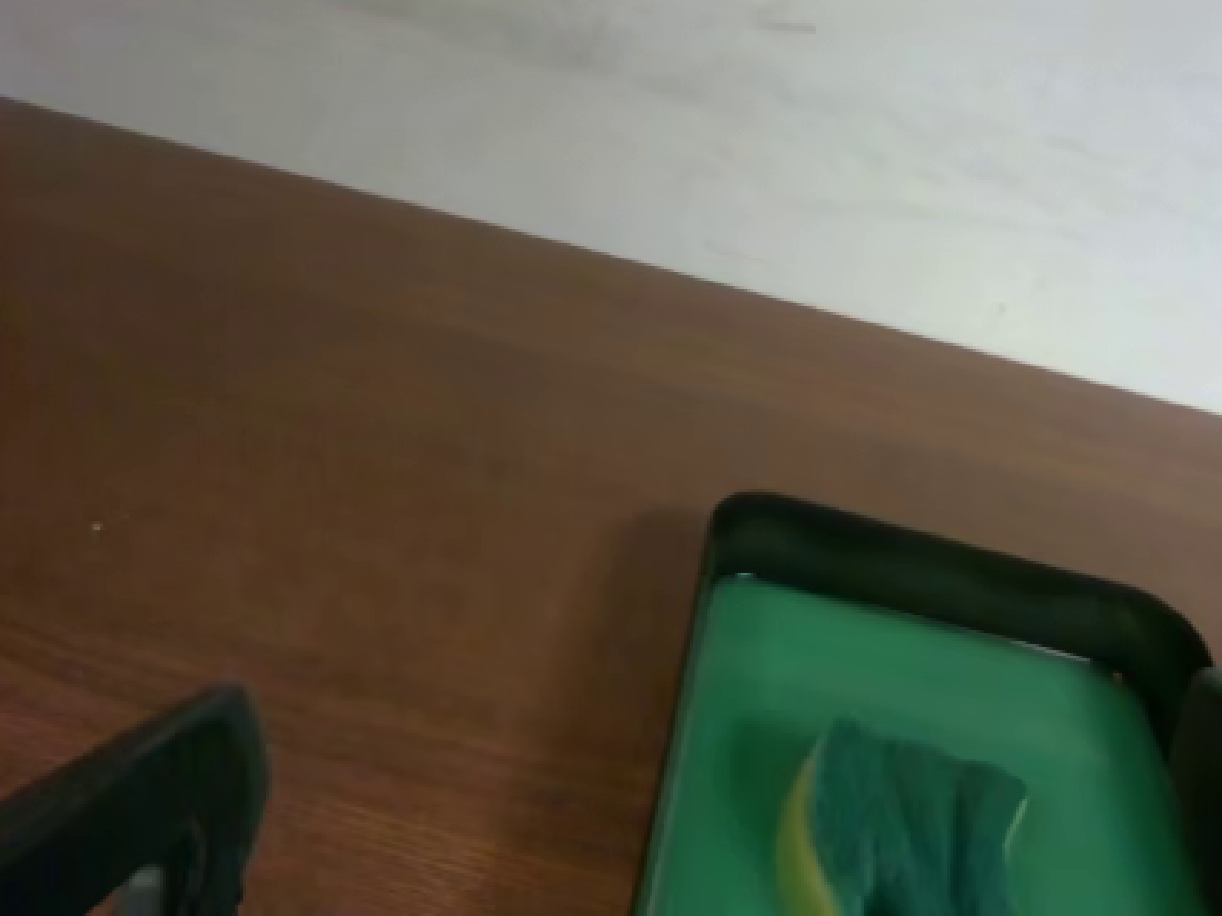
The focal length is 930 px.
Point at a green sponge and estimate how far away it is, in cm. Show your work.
Pixel: (900, 817)
Opposite edges: (786, 813), (1007, 840)
Span in pixels = sqrt((1007 - 786)**2 + (840 - 813)**2) = 223 px
Real span ~ 6.3 cm
Distance from the camera = focal length * real span / span in pixels = 930 * 6.3 / 223 = 26.3 cm
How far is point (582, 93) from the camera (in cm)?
58.9
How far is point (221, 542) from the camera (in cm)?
33.0
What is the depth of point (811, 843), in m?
0.252
